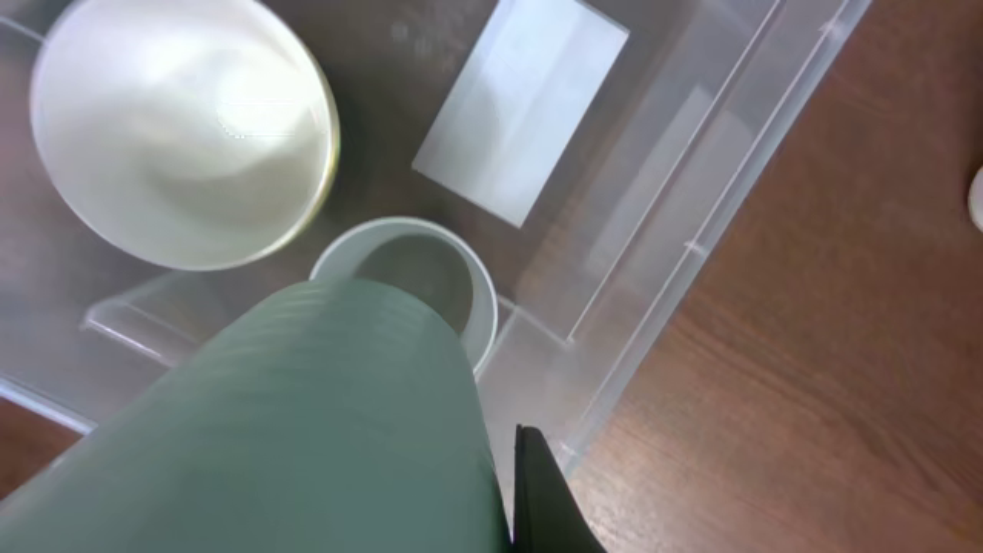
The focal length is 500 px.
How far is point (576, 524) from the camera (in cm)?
6.1
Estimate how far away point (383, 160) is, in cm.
28.5
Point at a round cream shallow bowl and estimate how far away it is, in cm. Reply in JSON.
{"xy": [186, 114], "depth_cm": 24.9}
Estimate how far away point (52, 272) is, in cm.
28.1
